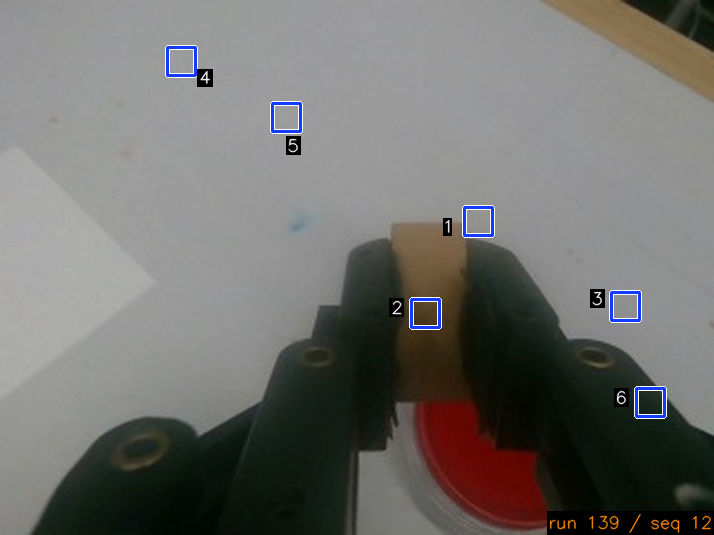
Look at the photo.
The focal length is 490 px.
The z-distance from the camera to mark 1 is 24 cm.
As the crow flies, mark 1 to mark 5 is 12 cm.
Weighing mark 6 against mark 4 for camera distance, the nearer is mark 6.
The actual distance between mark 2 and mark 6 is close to 4 cm.
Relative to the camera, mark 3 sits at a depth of 23 cm.
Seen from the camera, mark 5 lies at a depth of 27 cm.
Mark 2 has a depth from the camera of 9 cm.
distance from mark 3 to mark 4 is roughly 27 cm
